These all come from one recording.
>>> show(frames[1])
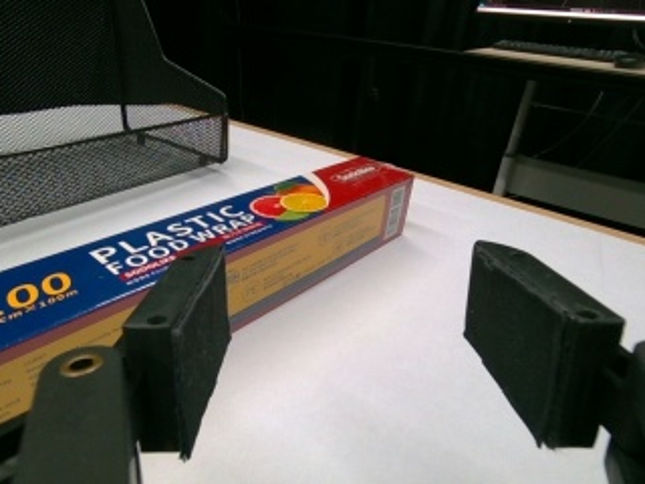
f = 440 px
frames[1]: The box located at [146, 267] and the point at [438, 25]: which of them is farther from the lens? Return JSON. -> {"answer": "point at [438, 25]"}
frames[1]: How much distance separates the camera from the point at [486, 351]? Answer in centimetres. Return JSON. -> {"answer_cm": 9.6}
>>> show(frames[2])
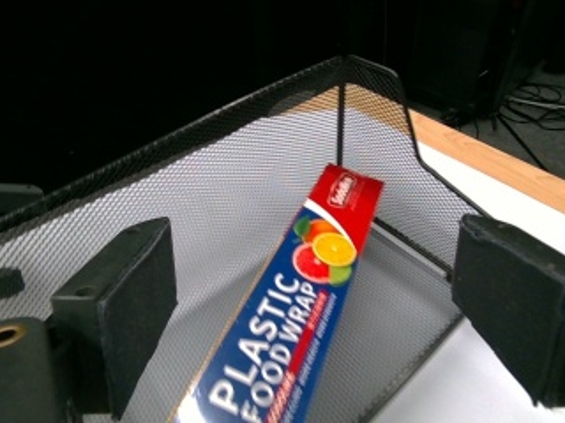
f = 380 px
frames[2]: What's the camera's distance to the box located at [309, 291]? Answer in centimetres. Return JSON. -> {"answer_cm": 22.1}
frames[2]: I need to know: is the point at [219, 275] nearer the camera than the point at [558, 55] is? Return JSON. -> {"answer": true}
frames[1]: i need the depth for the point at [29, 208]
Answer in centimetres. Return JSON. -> {"answer_cm": 30.5}
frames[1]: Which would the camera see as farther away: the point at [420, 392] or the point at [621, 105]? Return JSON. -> {"answer": "point at [621, 105]"}
